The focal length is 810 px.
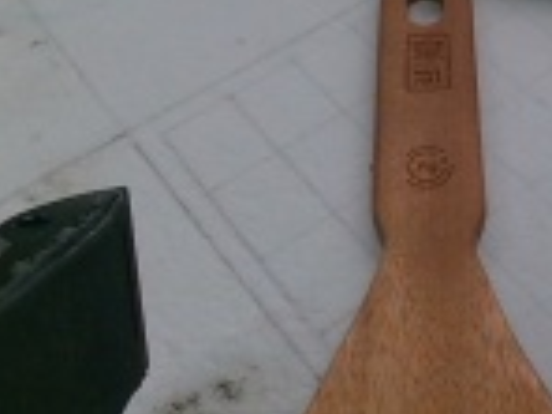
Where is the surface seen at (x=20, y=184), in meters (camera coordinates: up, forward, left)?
(0.006, 0.206, 0.059)

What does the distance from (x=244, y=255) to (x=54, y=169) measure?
2.19 inches

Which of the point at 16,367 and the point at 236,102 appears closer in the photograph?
the point at 16,367

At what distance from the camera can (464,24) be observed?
0.20 m

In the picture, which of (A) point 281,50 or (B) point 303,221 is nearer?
(B) point 303,221

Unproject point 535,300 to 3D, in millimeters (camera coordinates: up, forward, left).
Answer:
(-20, 163, -54)

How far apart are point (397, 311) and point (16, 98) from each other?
121 mm

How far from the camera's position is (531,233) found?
17.2 cm

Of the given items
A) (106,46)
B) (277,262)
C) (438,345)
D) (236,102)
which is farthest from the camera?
(106,46)

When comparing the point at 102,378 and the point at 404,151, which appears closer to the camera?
the point at 102,378

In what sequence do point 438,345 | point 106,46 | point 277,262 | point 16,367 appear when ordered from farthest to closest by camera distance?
1. point 106,46
2. point 277,262
3. point 438,345
4. point 16,367

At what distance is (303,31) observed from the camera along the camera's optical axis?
0.729 feet

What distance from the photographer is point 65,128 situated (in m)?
0.21

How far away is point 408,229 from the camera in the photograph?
169mm

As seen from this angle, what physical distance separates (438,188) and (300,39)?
70 millimetres

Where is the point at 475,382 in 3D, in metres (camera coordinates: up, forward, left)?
(-0.033, 0.149, -0.038)

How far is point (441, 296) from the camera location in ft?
0.53

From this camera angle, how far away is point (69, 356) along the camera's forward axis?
84 millimetres

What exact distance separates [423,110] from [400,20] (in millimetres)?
33

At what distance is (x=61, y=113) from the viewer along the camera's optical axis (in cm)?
21.9

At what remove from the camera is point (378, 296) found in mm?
163

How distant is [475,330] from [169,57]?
116 mm

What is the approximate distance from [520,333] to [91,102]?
4.91 inches
